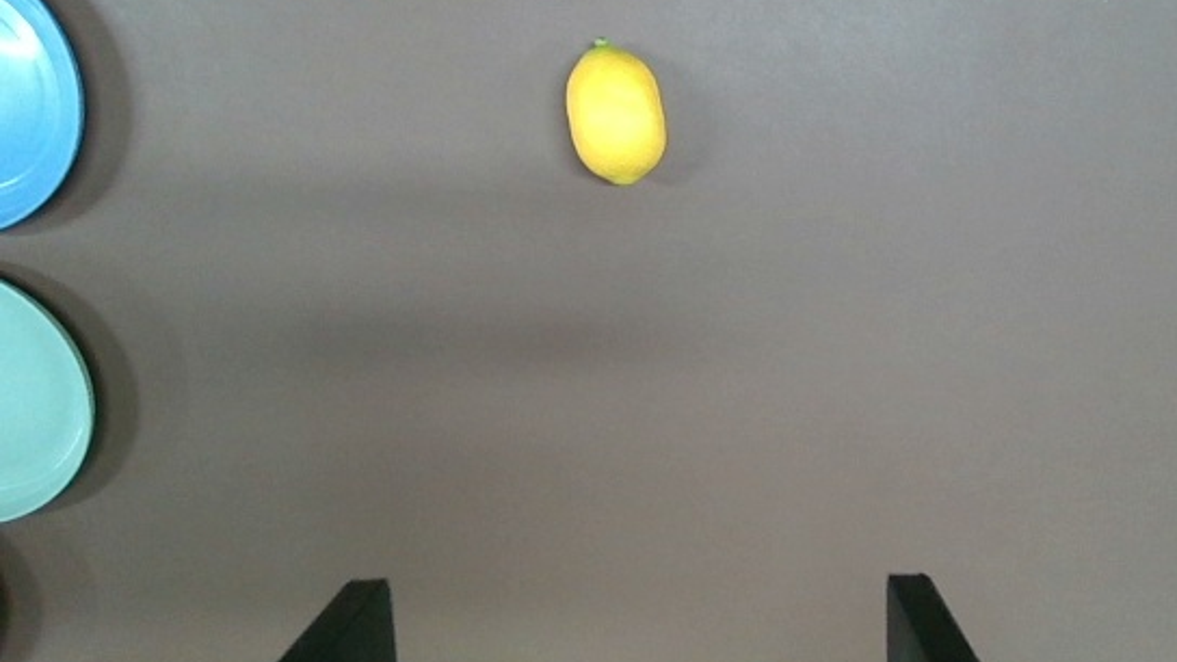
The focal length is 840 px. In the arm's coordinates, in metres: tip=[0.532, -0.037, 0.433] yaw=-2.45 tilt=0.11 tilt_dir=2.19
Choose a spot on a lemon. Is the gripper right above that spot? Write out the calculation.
Lemon: pixel (613, 89)
Where the gripper would land: (681, 227)
Error right in the picture ≈ -0.039 m
Error up in the picture ≈ 0.095 m
Picture right, in the arm's axes = (cos(yaw), sin(yaw)) = (cos(-2.45), sin(-2.45)) = (-0.770, -0.638)
Picture up, in the arm's axes = (-sin(yaw), cos(yaw)) = (0.638, -0.770)
Move = error right × picture right + error up × picture up = -0.039 × (-0.770, -0.638) + 0.095 × (0.638, -0.770) = (0.091, -0.048) m
Goal = tip + move = (0.532, -0.037) + (0.091, -0.048) = (0.623, -0.085) m
Length of the move = √(0.091² + (-0.048)²) = 0.103 m
Lined up (within 0.02 m)? 0.103 ≥ 0.02, so no
